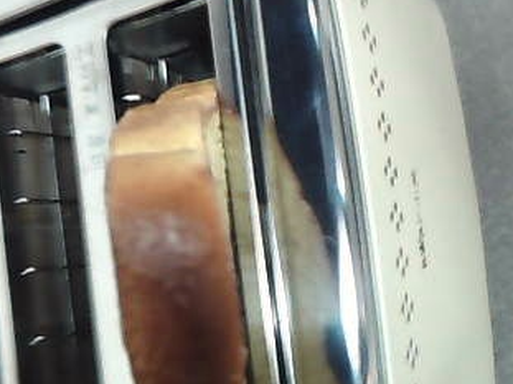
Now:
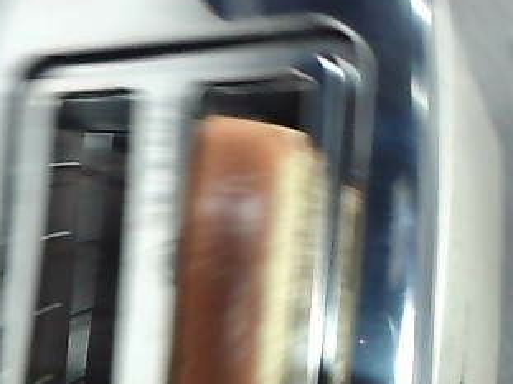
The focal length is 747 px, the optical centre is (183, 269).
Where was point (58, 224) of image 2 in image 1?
[22, 191]
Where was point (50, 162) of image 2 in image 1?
[1, 132]
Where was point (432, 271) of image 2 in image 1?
[360, 148]
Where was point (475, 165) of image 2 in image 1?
[407, 43]
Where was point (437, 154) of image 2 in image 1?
[341, 35]
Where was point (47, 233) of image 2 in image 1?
[12, 200]
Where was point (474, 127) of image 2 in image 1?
[398, 6]
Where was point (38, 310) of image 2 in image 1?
[20, 274]
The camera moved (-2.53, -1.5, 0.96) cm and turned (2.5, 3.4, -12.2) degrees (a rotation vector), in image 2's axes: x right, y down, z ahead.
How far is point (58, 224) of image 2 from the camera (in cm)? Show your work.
Match in image 1: (22, 191)
Lens distortion: small
Corrected for the turn = (22, 191) rotated by (-2.5, -3.4, 12.2) degrees = (-7, 185)
Disparity in x = -7 - 58 = -65 px
Pixels from centre = -7 - 183 = -190 px
Depth = (focal length * move right - pixels from centre * move ahead) / disparity = (747 * (-2.53) - (-190) * 0.96) / (-65) = (-1889.91 - (-182.4)) / (-65) = -1707.51 / (-65) = 26.3 cm
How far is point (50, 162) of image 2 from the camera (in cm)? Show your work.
Match in image 1: (1, 132)
Lens distortion: small
Corrected for the turn = (1, 132) rotated by (-2.5, -3.4, 12.2) degrees = (-15, 123)
Disparity in x = -15 - 50 = -65 px
Pixels from centre = -15 - 183 = -198 px
Depth = (focal length * move right - pixels from centre * move ahead) / disparity = (747 * (-2.53) - (-198) * 0.96) / (-65) = (-1889.91 - (-190.08)) / (-65) = -1699.83 / (-65) = 26.2 cm
